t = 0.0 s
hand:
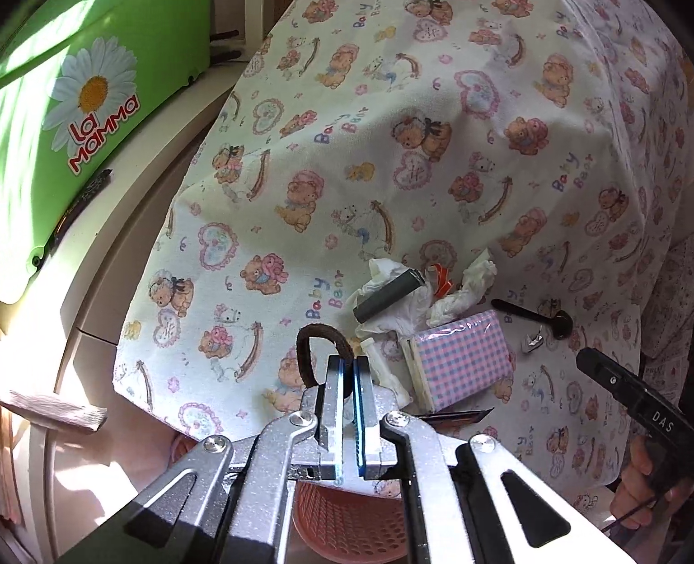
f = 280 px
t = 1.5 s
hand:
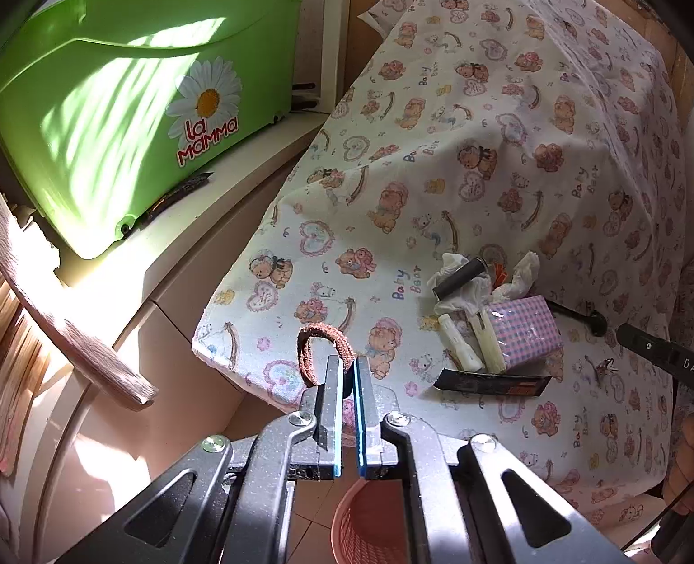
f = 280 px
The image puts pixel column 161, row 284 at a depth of 23.5 centimetres.
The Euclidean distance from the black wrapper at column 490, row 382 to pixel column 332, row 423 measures 14.0 centimetres.
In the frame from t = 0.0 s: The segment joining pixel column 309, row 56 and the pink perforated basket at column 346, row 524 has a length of 67.8 centimetres.
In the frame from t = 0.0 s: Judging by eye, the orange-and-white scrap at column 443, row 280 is 19.1 centimetres from the camera.
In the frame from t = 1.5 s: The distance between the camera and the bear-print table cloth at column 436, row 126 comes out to 22.8 centimetres.
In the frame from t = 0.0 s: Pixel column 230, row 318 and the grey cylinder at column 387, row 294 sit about 10.9 centimetres from each other.
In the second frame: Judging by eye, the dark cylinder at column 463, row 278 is 21.1 centimetres from the camera.
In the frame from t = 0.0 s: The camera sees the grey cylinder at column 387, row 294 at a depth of 17.8 centimetres.
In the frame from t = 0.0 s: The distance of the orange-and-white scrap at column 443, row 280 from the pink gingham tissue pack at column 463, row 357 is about 5.7 centimetres.
